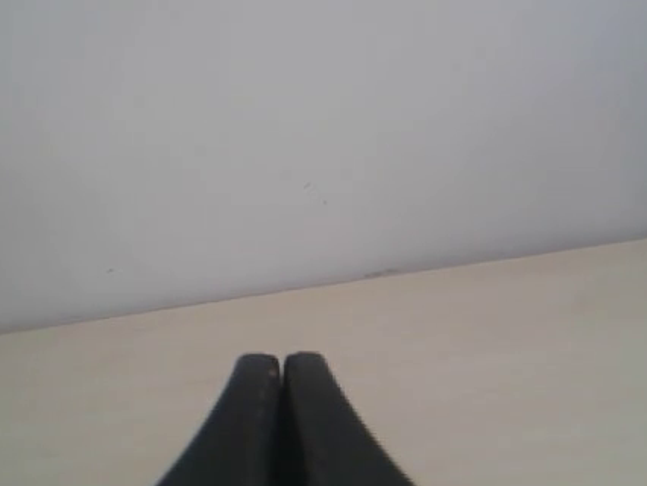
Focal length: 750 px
<question>The surface at 2,79 further away than the surface at 511,219? (yes/no)</question>
<answer>No.</answer>
<question>Would you say the surface at 230,2 lies more than 60 inches from where the camera is? (yes/no)</question>
<answer>No.</answer>
<question>Which one's further back, the surface at 350,429 or the surface at 111,198?</question>
<answer>The surface at 111,198.</answer>
